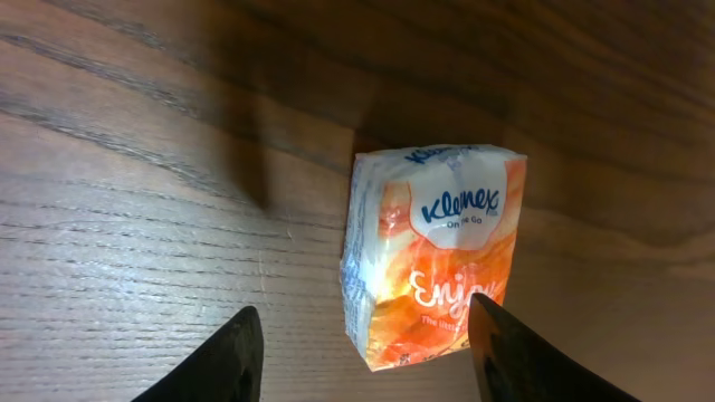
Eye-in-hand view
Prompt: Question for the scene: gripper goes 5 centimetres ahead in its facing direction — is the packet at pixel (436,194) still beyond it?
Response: no

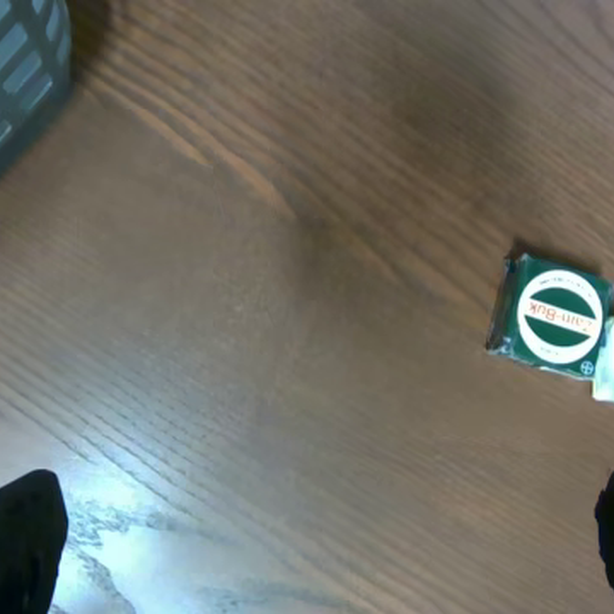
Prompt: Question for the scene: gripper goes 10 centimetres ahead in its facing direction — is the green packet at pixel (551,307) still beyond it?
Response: yes

